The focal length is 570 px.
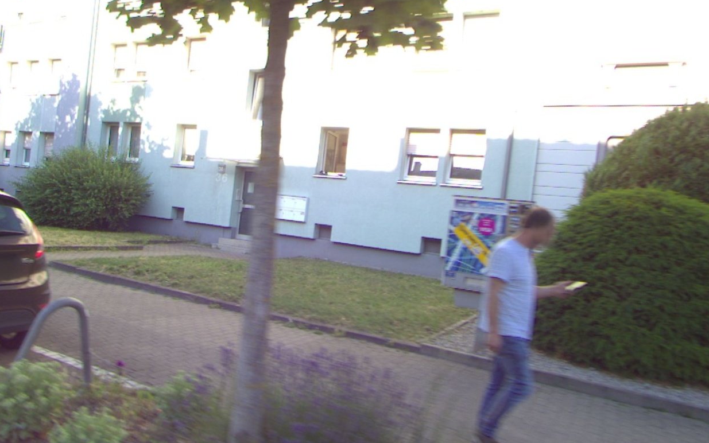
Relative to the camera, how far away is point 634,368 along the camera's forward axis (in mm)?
6467

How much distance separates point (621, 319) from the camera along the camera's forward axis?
6436 mm

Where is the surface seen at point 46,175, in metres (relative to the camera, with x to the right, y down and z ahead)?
(-9.89, -1.44, 17.25)

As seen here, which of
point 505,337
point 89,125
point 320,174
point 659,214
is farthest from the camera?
point 89,125

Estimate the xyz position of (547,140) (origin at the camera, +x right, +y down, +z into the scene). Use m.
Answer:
(4.32, -1.76, 13.44)

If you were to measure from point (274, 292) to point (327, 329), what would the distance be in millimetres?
4744

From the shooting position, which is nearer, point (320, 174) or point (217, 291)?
point (217, 291)

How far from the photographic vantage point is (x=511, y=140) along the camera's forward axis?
1350 cm

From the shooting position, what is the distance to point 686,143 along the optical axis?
9237 mm

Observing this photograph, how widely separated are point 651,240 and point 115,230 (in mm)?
15643

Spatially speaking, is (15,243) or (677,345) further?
(677,345)

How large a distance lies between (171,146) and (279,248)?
16752 mm

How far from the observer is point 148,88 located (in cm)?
1878

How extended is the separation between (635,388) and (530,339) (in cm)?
282

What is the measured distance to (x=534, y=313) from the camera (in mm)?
3932

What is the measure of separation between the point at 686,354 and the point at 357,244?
31.6 ft

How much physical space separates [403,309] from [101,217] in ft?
37.1

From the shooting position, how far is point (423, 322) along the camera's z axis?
7929 mm

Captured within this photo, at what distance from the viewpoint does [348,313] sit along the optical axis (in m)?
7.81

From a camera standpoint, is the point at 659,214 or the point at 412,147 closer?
the point at 659,214

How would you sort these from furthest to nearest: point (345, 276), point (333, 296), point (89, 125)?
point (89, 125) → point (345, 276) → point (333, 296)

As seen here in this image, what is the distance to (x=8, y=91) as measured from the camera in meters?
22.1

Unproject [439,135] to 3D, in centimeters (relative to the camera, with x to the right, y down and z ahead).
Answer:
(210, -210, 1471)
